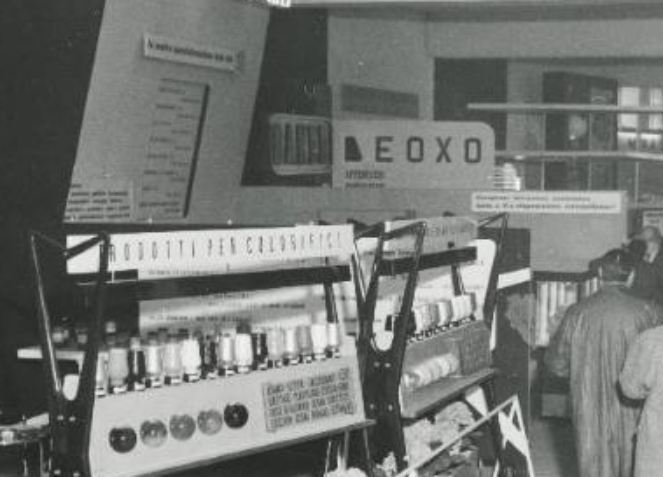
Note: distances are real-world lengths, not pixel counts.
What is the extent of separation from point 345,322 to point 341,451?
44.2 inches

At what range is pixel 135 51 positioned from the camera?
936 centimetres

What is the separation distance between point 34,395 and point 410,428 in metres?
3.34

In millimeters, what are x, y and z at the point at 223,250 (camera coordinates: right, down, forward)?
(-487, 55, 5866)

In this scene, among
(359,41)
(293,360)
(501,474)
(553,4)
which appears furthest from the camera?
(359,41)

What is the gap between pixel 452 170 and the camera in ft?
35.0

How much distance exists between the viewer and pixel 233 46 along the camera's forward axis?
35.5 ft

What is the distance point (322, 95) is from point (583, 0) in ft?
9.91

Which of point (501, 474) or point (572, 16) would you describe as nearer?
point (501, 474)

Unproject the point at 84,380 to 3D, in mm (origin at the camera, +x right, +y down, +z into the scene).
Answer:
(-954, 548, 5033)

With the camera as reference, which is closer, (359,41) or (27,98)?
(27,98)

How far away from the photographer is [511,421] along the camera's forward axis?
28.0 ft

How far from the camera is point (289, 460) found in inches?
364

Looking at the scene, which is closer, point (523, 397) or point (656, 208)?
point (523, 397)

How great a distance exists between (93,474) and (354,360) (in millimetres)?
1747

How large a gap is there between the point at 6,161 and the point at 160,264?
3902 millimetres

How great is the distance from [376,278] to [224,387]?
3.35 ft

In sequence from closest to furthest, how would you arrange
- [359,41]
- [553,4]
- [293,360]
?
[293,360]
[553,4]
[359,41]

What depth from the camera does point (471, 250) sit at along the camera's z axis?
8.00 metres

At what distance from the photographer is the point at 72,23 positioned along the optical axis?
8876mm

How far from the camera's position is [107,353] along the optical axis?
5460 mm

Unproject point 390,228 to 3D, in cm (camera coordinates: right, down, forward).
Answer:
(38, -7, 844)

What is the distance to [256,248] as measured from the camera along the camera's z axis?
6114mm
